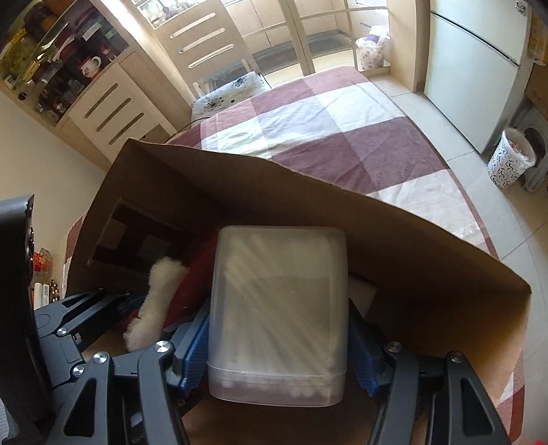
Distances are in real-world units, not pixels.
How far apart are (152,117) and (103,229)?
38.87 inches

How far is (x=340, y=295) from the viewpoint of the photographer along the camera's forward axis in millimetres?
86

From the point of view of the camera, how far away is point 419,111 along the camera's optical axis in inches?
42.90

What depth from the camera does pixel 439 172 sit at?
0.22m

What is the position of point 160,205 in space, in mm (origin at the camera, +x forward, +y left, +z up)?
(173, 95, 16)

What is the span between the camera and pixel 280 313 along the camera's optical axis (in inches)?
3.39

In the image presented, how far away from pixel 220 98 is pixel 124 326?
3.498 ft

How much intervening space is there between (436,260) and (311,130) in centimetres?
27.0

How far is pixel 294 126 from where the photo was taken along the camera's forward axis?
31.5cm

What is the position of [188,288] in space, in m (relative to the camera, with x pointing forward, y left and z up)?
(0.127, 0.052, -0.039)

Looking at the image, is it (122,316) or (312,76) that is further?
(312,76)

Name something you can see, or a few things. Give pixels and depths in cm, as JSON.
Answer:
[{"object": "maroon-and-white checked cloth", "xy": [319, 125], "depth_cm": 30.2}]

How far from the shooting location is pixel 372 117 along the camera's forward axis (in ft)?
0.92

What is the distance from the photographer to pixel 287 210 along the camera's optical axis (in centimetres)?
13.1

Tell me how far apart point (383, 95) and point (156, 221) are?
1.184 ft

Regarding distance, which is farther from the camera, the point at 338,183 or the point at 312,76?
the point at 312,76

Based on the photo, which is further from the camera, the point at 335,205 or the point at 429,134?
the point at 429,134

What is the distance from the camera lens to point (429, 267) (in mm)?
83
